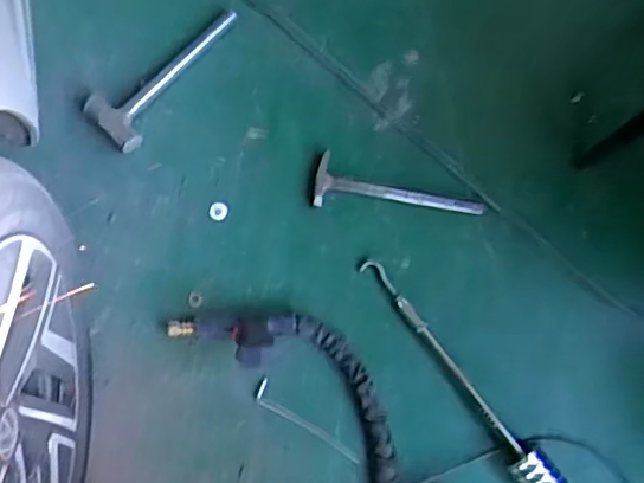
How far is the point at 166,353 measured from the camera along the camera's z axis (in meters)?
1.143

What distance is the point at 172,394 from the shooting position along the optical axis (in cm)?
113.7

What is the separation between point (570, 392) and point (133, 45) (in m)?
0.978

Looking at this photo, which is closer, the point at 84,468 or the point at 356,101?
the point at 84,468

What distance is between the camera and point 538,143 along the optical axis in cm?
120.9

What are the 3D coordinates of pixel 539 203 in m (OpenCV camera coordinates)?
(0.374, -0.066, 1.195)

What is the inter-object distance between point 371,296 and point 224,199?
1.006ft

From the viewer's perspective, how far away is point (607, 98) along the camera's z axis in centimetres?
121.0

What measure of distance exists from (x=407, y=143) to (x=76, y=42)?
0.617m

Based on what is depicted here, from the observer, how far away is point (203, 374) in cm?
114.5

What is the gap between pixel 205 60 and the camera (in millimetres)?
1238

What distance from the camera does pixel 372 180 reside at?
4.006ft

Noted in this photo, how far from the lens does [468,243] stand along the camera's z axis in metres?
1.209

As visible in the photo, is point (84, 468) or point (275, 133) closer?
point (84, 468)

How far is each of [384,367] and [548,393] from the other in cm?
29.4

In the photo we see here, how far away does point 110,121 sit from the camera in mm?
1184

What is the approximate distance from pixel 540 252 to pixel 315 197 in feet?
1.300

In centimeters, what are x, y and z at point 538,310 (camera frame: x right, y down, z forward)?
(37.0, 11.9, 118.9)

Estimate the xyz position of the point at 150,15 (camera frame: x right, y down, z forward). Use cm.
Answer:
(-31.2, -41.1, 125.4)

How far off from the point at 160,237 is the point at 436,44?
59.0 cm

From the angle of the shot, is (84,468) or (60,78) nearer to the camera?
(84,468)
